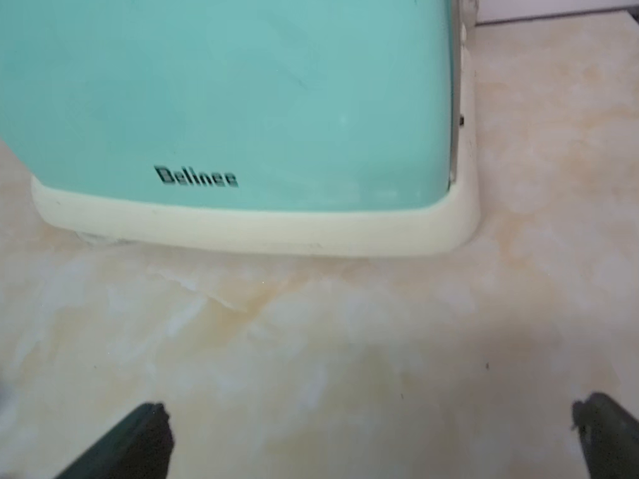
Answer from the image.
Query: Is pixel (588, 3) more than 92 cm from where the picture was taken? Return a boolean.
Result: false
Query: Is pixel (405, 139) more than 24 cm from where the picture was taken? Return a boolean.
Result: false
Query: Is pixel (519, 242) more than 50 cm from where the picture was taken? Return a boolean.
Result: false
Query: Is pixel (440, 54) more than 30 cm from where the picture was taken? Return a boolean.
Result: false
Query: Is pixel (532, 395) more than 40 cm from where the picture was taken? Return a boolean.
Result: false
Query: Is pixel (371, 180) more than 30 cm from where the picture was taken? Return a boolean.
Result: false
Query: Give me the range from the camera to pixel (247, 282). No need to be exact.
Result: 26 cm
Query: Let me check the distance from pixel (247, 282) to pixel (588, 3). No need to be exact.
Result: 41 cm
